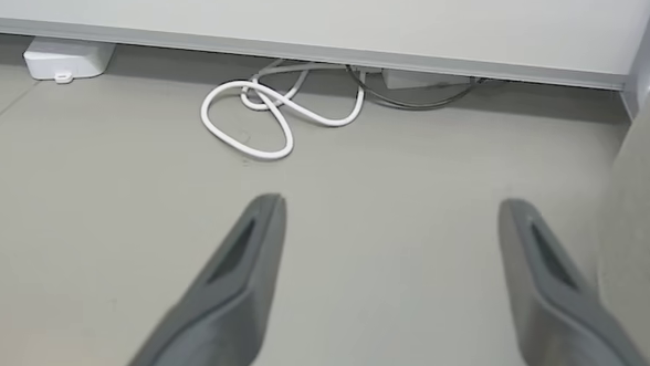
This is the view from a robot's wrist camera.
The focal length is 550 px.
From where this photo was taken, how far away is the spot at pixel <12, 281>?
0.509 m.

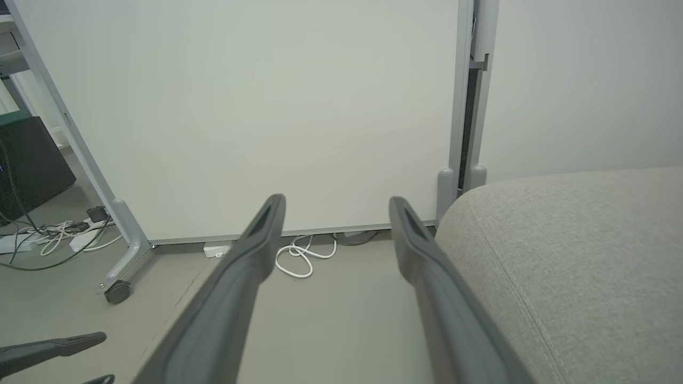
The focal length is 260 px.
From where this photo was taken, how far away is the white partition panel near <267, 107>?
0.617 m.

